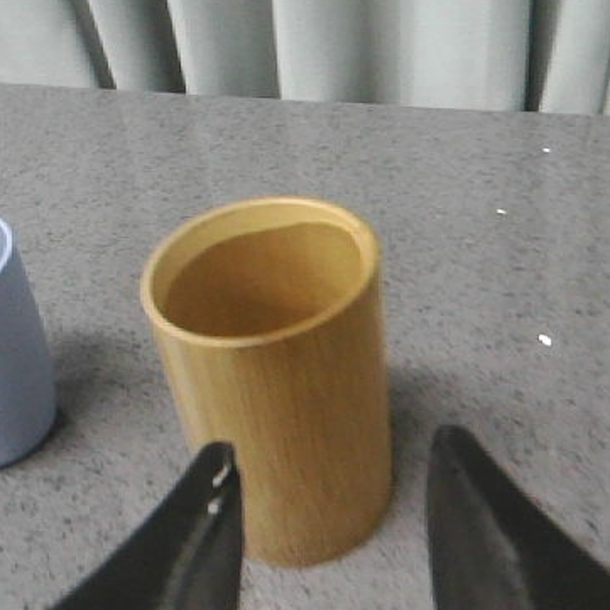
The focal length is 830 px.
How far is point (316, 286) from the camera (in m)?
0.328
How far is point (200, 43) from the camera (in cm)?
65.8
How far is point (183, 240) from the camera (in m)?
0.301
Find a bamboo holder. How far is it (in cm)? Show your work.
Location: (262, 289)
Edges: (256, 200), (276, 563)
Apparent size = √((276 − 256)² + (563 − 200)²) = 364 px
True size ≈ 14.3 cm
Depth = focal length × true size / apparent size = 830 × 14.3 / 364 = 32.6 cm
